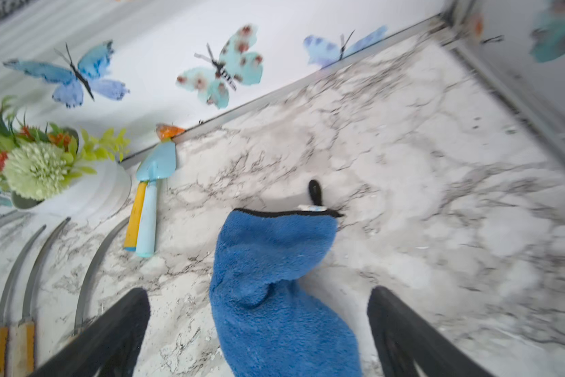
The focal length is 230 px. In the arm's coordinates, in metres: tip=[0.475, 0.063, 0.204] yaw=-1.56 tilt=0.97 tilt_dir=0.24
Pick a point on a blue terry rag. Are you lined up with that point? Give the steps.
Blue terry rag: pixel (283, 335)
Spot straight below the gripper: (300, 300)
Offset right in the picture ≈ -0.017 m
Offset up in the picture ≈ -0.027 m
Picture right, in the arm's axes = (cos(yaw), sin(yaw)) = (cos(-1.56), sin(-1.56)) = (0.011, -1.000)
Picture up, in the arm's axes = (-sin(yaw), cos(yaw)) = (1.000, 0.011)
Move = offset right * picture right + offset up * picture up = -0.017 * (0.011, -1.000) + (-0.027) * (1.000, 0.011) = (-0.027, 0.017) m
Target = tip + move = (0.475, 0.063) + (-0.027, 0.017) = (0.448, 0.080) m
Length of the move = sqrt((-0.027)^2 + 0.017^2) = 0.032 m
Lined up (within 0.02 m)? 0.032 >= 0.02, so no
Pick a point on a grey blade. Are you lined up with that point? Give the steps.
Grey blade: pixel (93, 267)
Spot straight below the gripper: (300, 300)
Offset right in the picture ≈ -0.342 m
Offset up in the picture ≈ 0.040 m
Picture right, in the arm's axes = (cos(yaw), sin(yaw)) = (cos(-1.56), sin(-1.56)) = (0.011, -1.000)
Picture up, in the arm's axes = (-sin(yaw), cos(yaw)) = (1.000, 0.011)
Move = offset right * picture right + offset up * picture up = -0.342 * (0.011, -1.000) + 0.040 * (1.000, 0.011) = (0.036, 0.342) m
Target = tip + move = (0.475, 0.063) + (0.036, 0.342) = (0.511, 0.405) m
Length of the move = sqrt(0.036^2 + 0.342^2) = 0.344 m
Lined up (within 0.02 m)? 0.344 >= 0.02, so no
